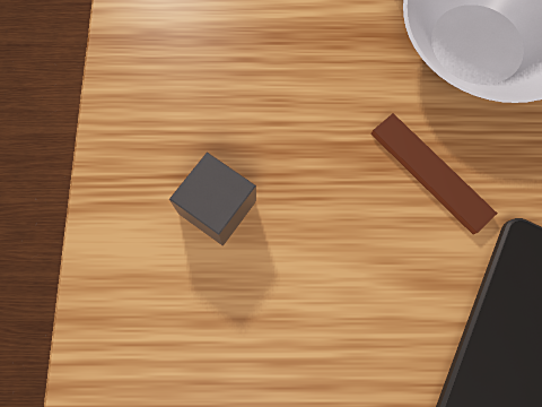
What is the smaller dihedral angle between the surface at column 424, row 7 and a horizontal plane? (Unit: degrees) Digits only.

46

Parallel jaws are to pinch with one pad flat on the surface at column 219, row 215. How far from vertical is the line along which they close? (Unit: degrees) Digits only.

0

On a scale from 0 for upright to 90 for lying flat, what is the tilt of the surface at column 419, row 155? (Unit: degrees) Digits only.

90

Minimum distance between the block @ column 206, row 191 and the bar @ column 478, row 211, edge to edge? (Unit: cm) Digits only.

8.9

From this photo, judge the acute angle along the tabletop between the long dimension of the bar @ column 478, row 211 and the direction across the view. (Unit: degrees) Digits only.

48

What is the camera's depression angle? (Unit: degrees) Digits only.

74

